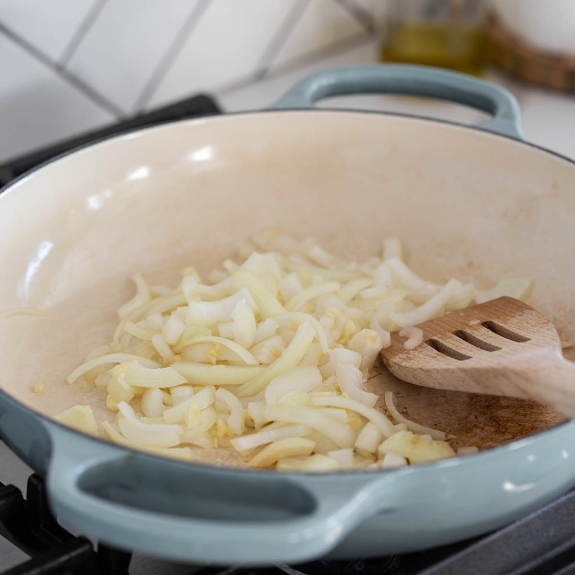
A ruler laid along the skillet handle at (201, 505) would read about 12 cm.
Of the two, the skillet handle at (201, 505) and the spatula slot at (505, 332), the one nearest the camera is the skillet handle.
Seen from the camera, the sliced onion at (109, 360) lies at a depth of 54 cm.
